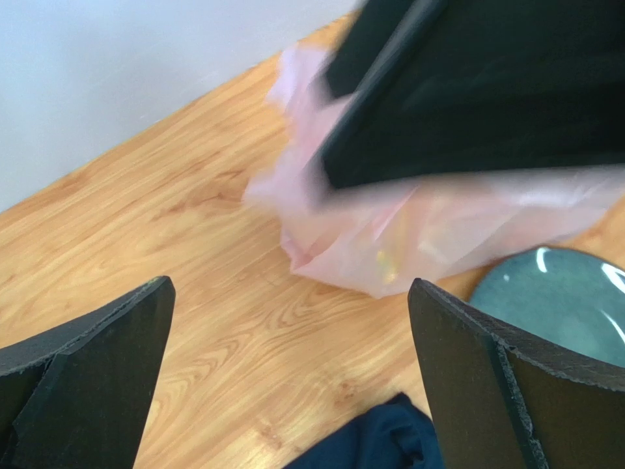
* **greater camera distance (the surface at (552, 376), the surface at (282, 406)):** the surface at (282, 406)
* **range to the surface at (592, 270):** 459 mm
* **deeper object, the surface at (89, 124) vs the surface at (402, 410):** the surface at (89, 124)
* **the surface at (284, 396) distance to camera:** 439 mm
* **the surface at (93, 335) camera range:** 89 mm
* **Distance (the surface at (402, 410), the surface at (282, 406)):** 122 mm
